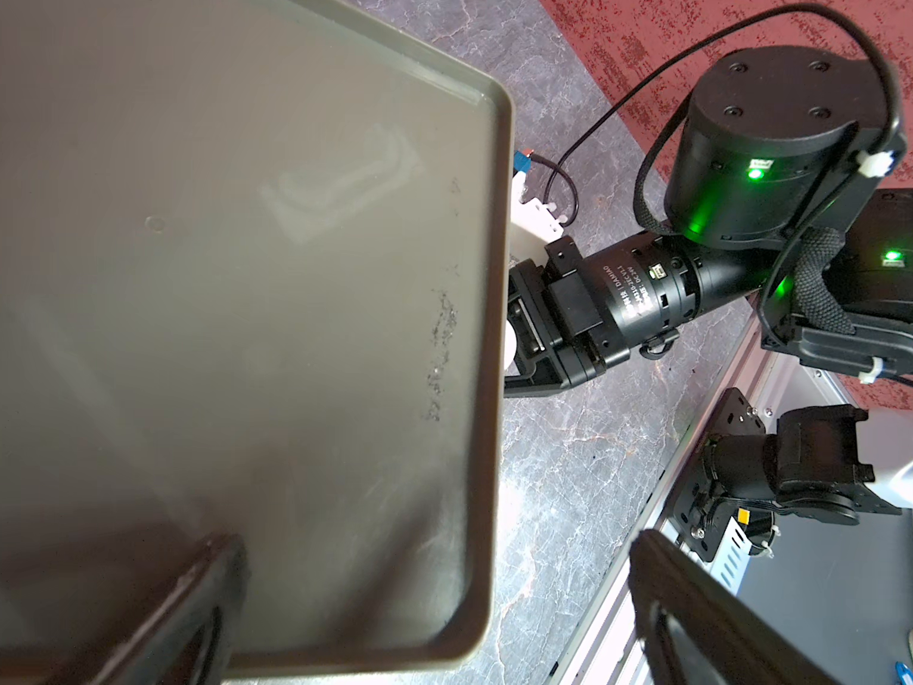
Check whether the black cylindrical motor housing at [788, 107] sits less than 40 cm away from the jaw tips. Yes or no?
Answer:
Yes.
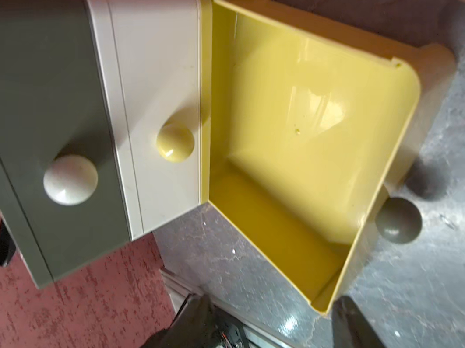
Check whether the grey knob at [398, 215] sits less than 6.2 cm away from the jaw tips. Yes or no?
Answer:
No.
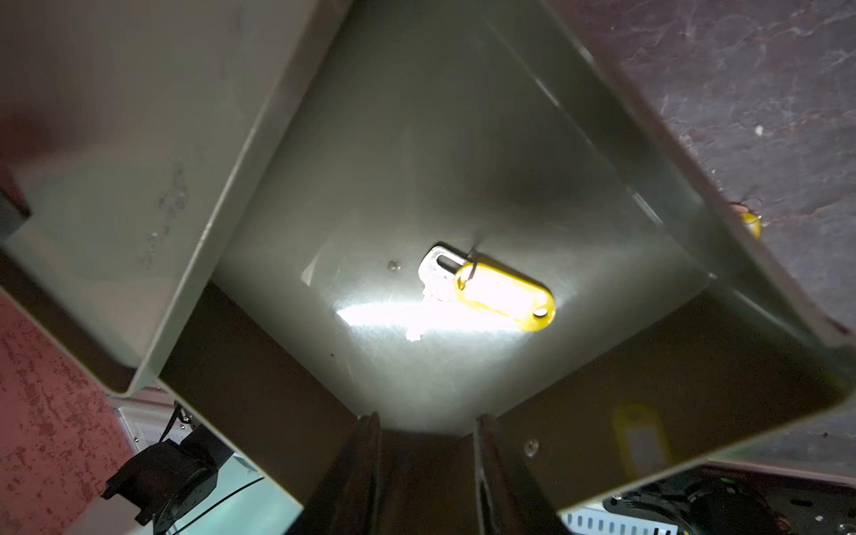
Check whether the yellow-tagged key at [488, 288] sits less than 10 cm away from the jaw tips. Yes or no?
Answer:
Yes.
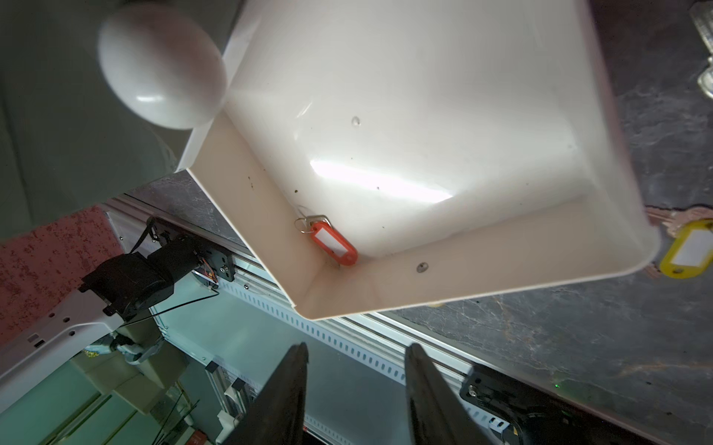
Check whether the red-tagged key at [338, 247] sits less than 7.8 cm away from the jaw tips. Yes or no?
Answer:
No.
